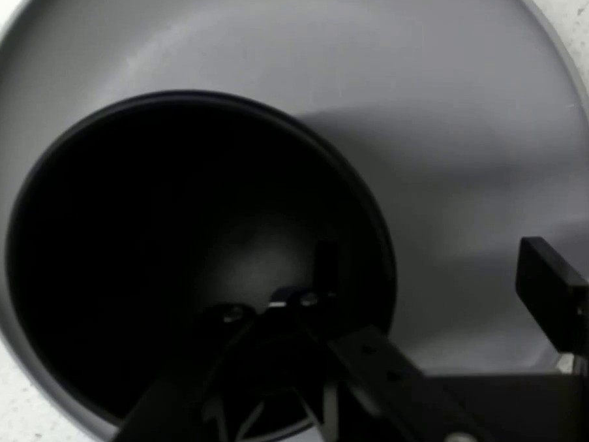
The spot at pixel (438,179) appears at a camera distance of 0.203 metres.
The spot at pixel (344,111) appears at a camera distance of 0.199 metres.
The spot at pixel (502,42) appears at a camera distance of 0.182 metres.
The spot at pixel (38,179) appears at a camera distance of 0.155 metres.
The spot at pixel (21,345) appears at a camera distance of 0.224 metres.
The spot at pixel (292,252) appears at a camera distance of 0.201 metres.
